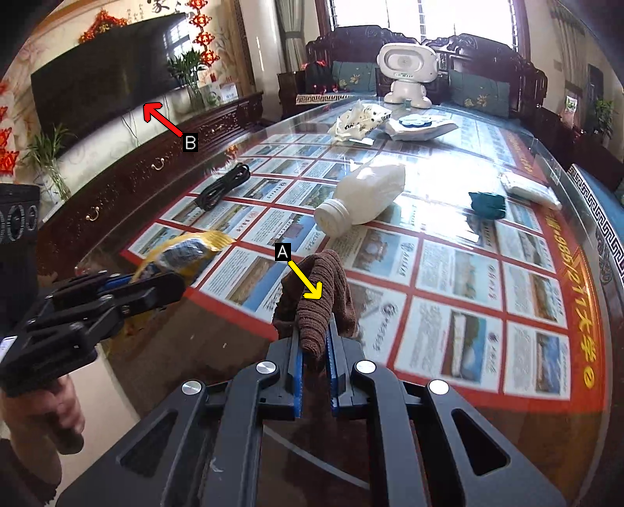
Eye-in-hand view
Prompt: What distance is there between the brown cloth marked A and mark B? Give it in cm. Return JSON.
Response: {"answer_cm": 223.9}

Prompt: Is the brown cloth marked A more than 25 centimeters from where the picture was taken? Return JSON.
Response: {"answer": false}

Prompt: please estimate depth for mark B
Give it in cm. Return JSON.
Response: {"answer_cm": 131.1}

